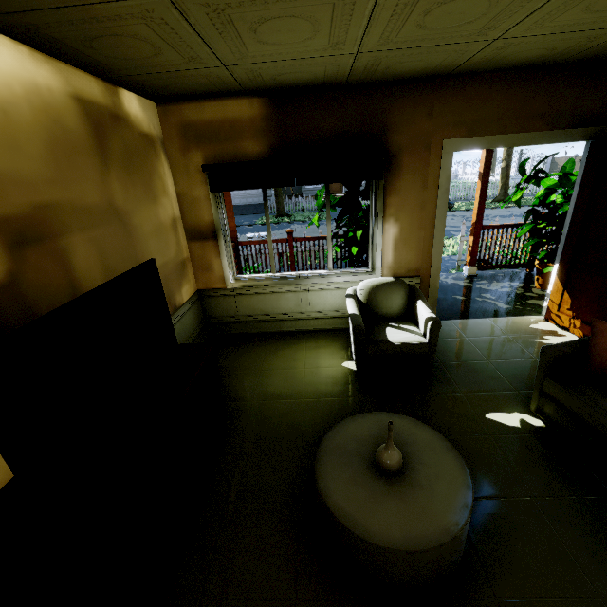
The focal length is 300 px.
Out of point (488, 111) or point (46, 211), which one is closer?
point (46, 211)

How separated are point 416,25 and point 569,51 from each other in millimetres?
1783

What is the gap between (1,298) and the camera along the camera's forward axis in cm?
154

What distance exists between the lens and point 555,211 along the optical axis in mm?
4672

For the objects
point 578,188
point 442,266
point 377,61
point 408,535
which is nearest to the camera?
point 408,535

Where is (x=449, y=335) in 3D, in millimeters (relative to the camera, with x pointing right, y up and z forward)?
(1844, -402, 3844)

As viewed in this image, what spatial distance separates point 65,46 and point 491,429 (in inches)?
155

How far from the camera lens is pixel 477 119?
10.4 ft

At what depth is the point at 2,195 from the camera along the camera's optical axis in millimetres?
1571

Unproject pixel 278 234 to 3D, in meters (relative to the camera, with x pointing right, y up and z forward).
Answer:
(-1.21, 3.32, 14.64)

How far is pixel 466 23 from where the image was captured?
191 centimetres

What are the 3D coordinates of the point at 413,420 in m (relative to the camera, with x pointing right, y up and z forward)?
(0.77, -0.82, 2.13)

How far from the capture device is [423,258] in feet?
12.4

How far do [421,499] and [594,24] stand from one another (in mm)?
3282

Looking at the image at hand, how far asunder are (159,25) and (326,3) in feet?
2.96

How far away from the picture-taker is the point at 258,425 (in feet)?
8.79

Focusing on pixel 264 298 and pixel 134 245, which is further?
pixel 264 298

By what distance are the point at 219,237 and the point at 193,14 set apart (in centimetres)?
231

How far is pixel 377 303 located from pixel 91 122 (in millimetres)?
2909

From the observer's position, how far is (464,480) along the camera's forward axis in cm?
171

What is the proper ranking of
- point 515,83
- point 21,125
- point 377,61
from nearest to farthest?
point 21,125, point 377,61, point 515,83

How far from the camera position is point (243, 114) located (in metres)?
3.22

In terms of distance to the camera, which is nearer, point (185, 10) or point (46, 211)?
point (185, 10)
